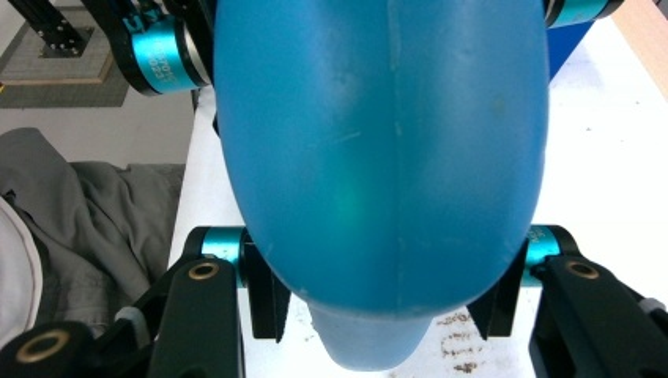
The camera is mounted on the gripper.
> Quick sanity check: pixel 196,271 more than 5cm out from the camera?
yes
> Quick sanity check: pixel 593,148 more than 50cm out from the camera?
no
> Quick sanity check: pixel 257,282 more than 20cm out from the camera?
no
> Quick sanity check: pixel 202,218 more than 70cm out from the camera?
no
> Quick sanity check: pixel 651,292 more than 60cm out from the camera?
no
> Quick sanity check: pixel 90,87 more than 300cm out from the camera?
no
